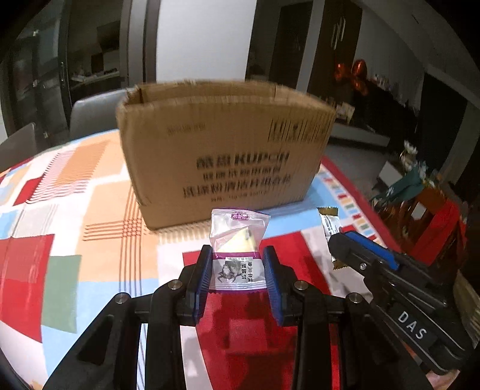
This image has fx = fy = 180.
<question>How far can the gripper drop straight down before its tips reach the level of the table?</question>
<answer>The drop is 0.076 meters.</answer>
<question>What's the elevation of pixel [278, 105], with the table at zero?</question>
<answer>It's 0.150 meters up.</answer>
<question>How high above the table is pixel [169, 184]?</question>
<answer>It's 0.072 meters up.</answer>
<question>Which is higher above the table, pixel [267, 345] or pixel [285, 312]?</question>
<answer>Pixel [285, 312] is higher.</answer>
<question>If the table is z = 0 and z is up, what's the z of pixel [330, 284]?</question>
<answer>It's 0.000 meters up.</answer>
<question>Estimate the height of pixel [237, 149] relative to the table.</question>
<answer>Its height is 0.104 meters.</answer>
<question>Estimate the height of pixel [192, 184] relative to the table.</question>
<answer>It's 0.068 meters up.</answer>
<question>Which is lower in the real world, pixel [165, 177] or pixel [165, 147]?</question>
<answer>It's pixel [165, 177].</answer>
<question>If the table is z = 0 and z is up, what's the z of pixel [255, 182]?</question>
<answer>Its height is 0.057 meters.</answer>
